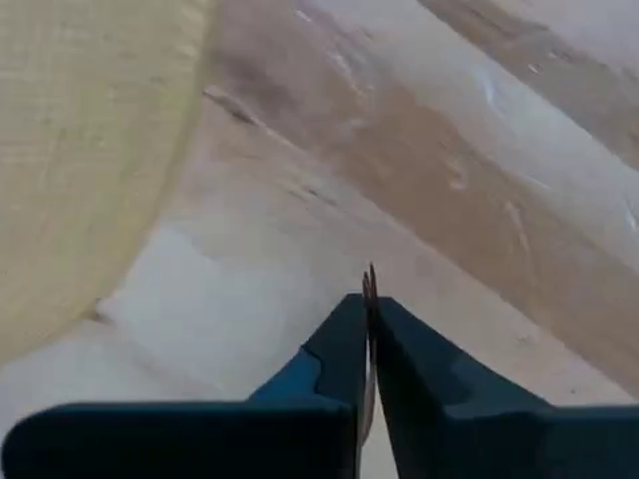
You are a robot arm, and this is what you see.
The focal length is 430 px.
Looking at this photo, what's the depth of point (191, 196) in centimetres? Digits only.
13.1

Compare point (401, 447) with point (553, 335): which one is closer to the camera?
point (401, 447)

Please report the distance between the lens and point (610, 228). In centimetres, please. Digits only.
10.4

